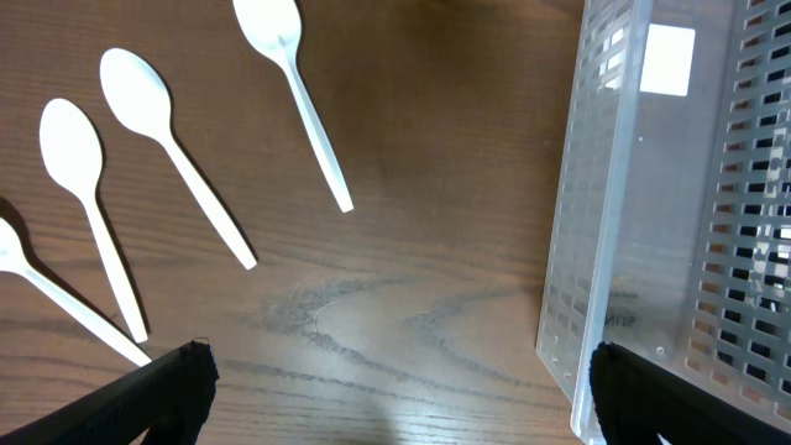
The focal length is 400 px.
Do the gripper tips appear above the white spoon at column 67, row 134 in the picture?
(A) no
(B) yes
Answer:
A
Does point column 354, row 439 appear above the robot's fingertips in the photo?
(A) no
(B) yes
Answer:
A
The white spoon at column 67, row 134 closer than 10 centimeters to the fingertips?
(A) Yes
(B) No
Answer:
B
